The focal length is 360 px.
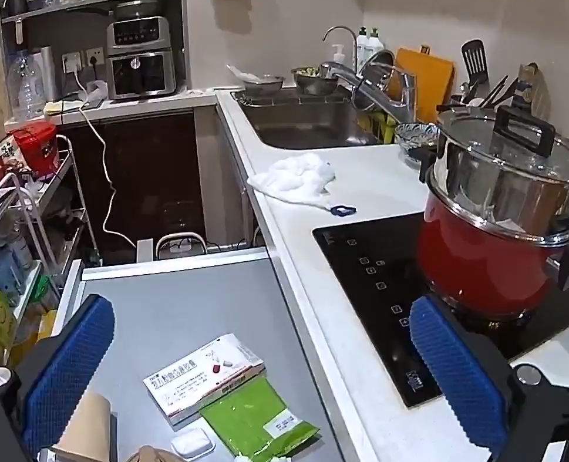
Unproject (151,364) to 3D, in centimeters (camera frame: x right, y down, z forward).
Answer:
(-18.0, 18.8, 45.3)

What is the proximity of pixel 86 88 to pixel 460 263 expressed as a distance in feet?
4.912

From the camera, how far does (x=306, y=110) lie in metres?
1.264

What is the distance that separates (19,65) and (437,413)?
5.219ft

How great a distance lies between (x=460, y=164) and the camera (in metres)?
0.333

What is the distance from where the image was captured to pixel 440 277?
1.261ft

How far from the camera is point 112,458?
0.327 m

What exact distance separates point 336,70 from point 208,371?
85.3 centimetres

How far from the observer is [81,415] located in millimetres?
324

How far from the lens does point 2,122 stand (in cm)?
104.0

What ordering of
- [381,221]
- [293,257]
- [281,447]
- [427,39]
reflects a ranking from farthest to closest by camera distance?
[427,39] → [381,221] → [293,257] → [281,447]

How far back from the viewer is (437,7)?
2.797 ft

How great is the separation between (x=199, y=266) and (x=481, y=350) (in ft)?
1.920

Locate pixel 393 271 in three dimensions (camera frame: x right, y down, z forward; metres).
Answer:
(0.136, 0.052, 0.437)

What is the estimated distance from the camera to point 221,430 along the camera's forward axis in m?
0.371

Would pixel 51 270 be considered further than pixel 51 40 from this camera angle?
No

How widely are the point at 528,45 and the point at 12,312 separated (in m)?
1.422

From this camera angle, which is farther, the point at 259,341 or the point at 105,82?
the point at 105,82

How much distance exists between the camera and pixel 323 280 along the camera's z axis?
43.0 cm

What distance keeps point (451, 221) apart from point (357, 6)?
4.182 ft

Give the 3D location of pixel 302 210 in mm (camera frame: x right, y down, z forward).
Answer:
(28, -32, 562)

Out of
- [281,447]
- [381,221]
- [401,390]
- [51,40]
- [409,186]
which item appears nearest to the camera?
[401,390]
